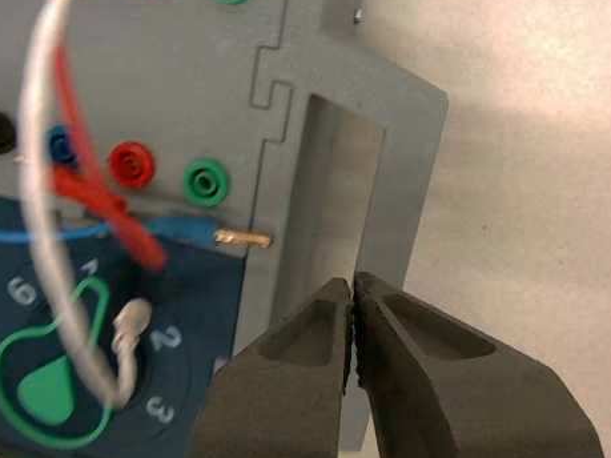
Am I right that the spot at [265, 200] is closer to the camera than the spot at [280, 433], or not? Write 1 for yes and 0 for no.
0
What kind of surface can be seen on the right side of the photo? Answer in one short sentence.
It is a plain, light-coloured surface with a few small dark specks.
Checking: how far is the handle near [404, 177] from my camera right now (m)? Leave out the unit.
0.156
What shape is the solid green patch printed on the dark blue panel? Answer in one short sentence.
It is shaped like a teardrop.
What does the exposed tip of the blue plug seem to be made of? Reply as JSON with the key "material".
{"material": "metal"}
Next, the distance between the spot at [471, 404] and the handle near [404, 177]. Measure in m. Leave out the unit.
0.089
